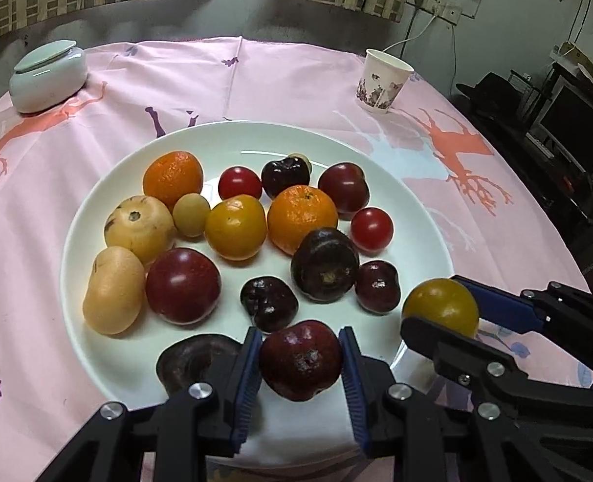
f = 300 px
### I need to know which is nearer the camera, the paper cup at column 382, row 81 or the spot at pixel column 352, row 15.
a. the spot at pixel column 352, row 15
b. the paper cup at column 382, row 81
b

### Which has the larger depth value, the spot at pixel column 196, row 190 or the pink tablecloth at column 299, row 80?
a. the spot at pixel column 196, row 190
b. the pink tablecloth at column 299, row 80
b

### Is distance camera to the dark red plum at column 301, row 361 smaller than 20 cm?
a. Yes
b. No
a

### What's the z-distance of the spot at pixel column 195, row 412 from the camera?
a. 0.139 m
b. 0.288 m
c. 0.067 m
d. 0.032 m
c

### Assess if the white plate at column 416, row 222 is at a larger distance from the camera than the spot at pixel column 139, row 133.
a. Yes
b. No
b

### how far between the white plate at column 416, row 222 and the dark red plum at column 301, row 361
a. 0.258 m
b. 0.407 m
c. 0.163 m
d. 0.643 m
c

